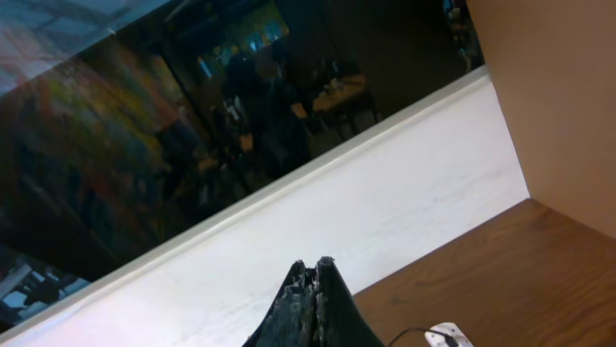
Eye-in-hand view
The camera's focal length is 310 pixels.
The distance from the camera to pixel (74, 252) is 0.782 m.
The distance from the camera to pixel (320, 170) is 0.729 m.
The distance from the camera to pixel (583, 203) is 0.680 m.
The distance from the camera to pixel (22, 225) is 0.752 m.
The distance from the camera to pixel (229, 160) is 0.803 m.
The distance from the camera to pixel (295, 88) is 0.780 m.
